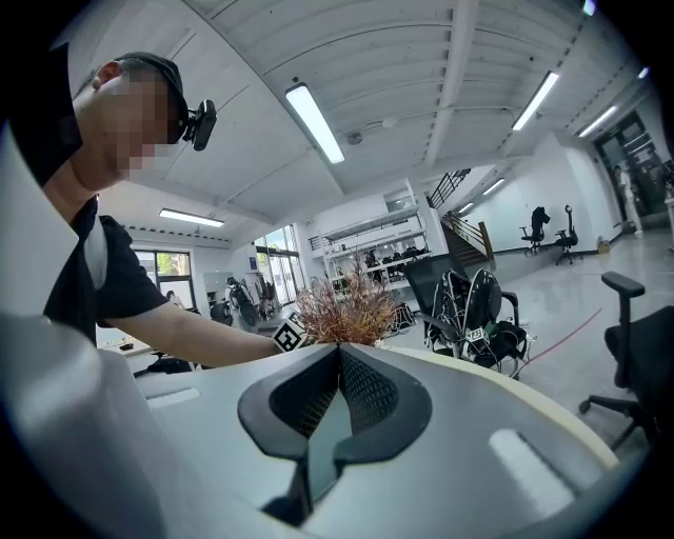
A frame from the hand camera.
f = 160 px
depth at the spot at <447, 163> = 2.7 meters
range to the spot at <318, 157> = 2.0 meters
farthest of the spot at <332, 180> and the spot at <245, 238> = the spot at <245, 238>
